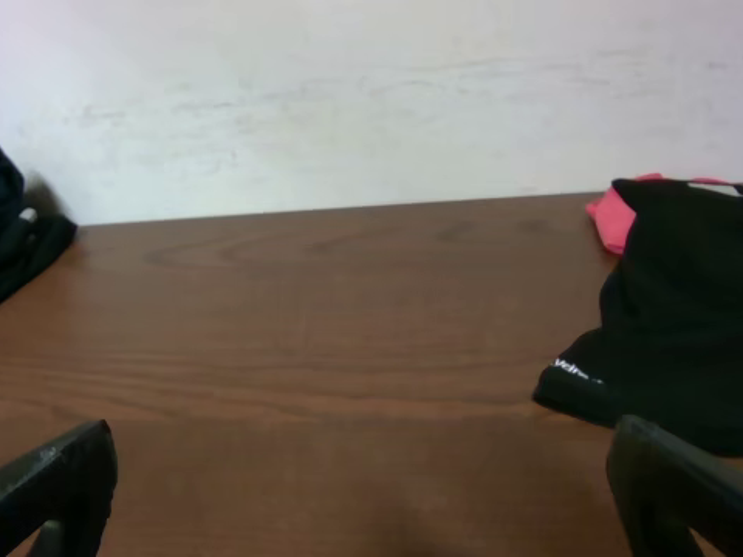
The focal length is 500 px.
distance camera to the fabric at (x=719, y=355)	31.9 centimeters
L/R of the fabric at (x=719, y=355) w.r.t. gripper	right
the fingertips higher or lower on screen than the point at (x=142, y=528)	higher
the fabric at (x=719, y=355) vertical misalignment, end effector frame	10.7 centimeters down
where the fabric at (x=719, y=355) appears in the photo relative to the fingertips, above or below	above
